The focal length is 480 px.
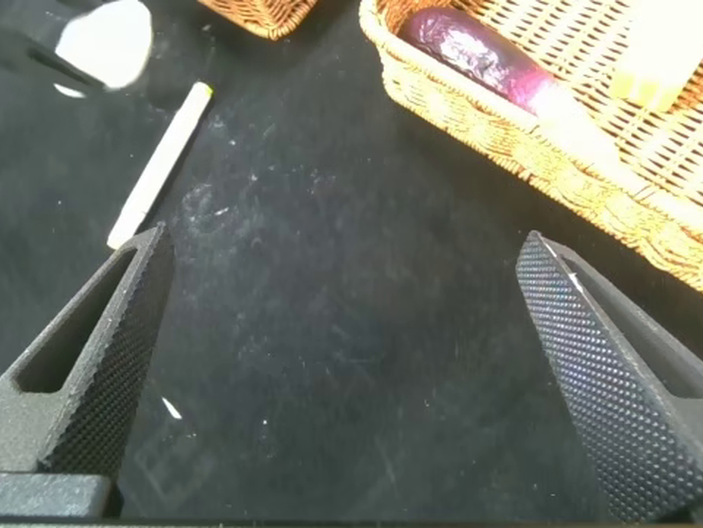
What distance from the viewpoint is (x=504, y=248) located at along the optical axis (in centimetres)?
29.6

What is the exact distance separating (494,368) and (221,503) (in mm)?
195

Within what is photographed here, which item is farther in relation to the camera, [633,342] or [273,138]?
[273,138]

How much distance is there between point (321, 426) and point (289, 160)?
19.0 centimetres

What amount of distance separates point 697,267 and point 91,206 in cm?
42.9

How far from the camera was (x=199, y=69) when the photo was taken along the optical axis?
0.40 metres

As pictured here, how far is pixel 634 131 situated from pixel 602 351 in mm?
238

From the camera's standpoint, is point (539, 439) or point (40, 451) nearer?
point (40, 451)

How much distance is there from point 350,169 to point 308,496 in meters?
0.22

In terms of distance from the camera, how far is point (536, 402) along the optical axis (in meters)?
0.27

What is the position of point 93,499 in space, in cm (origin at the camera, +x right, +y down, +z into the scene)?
(-3.4, 3.1, 5.9)

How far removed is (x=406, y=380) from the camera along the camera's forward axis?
29.3cm

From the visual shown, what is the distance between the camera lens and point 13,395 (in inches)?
2.86

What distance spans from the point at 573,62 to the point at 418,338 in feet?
0.64

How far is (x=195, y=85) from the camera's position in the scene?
39.1cm

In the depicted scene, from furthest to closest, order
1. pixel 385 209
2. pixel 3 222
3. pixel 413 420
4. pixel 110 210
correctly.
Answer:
1. pixel 3 222
2. pixel 110 210
3. pixel 385 209
4. pixel 413 420

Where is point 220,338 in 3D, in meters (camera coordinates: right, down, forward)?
(-0.094, 0.053, 0.335)

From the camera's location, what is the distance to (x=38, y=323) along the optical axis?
0.38 m

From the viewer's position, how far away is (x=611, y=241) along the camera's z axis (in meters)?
0.28

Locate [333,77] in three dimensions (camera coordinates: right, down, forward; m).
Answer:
(-0.015, -0.142, 0.363)

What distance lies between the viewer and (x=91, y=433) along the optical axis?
0.08 meters

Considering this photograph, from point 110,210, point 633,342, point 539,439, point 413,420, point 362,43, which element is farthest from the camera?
point 110,210

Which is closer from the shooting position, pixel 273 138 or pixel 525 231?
pixel 525 231
